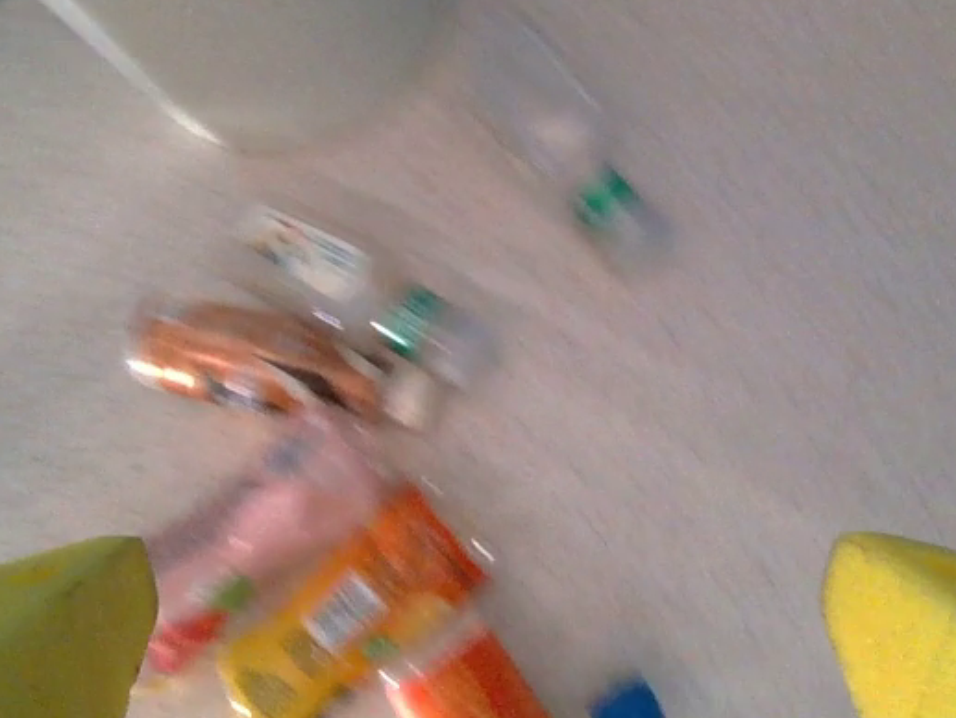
> From the camera's view, which side of the pink bottle at (x=311, y=493) faces away from the blue cap at (x=627, y=711), left or right, so a sideways reach there won't hit the blue cap at (x=627, y=711)?
1) right 2) left
2
> Suppose a haze effect is added that grows stronger toward the bottom of the picture; which of the pink bottle at (x=311, y=493) or the orange label at (x=476, y=696) looks hazier?
1) the pink bottle 2) the orange label
2
> In a left-right mirrored copy of the photo, which side of the pink bottle at (x=311, y=493) is the orange label at (x=476, y=696) on, right or left?
1) right 2) left
2
> If this photo were mirrored left-to-right, would the blue cap at (x=627, y=711) then appear to the right of the orange label at (x=476, y=696)?
1) no 2) yes
1
